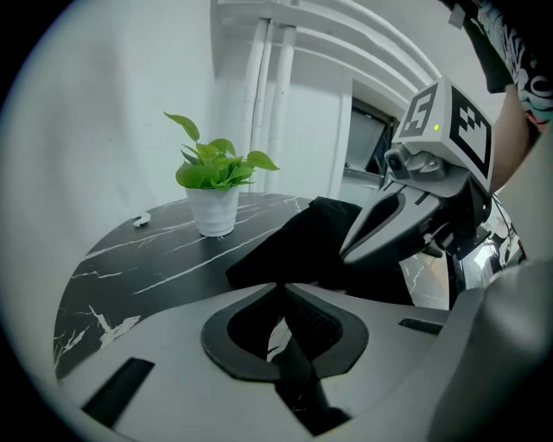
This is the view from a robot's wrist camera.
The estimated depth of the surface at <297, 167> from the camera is 96 cm.
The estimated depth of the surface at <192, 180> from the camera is 19 cm.
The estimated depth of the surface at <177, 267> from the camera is 16 cm.
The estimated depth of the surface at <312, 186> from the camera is 106 cm.
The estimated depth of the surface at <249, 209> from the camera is 41 cm.
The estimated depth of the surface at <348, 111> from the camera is 84 cm.
